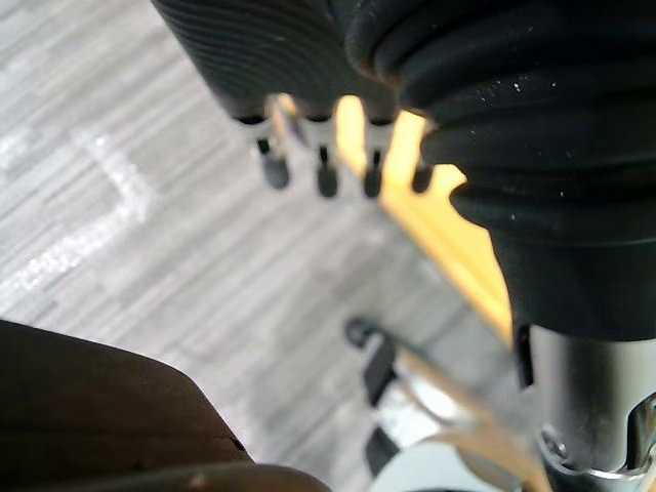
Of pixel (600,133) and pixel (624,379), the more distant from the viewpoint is pixel (624,379).
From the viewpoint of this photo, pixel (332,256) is 626 mm away.
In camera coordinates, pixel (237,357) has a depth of 603 mm.
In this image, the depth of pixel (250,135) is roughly 133 mm.
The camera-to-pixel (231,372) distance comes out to 598 mm.
